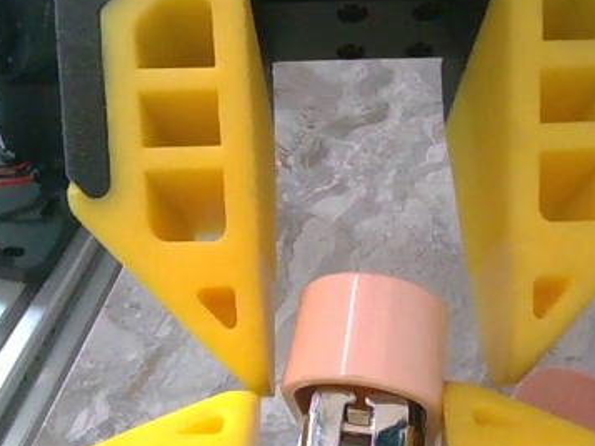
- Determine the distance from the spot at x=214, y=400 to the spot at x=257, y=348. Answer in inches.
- 0.3 inches
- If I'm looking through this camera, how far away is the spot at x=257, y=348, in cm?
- 9.1 centimetres
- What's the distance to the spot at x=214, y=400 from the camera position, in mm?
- 88 millimetres
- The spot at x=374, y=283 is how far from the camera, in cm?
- 8.8 centimetres
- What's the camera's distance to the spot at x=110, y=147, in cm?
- 8.9 centimetres
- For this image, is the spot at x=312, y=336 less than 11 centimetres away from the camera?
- yes
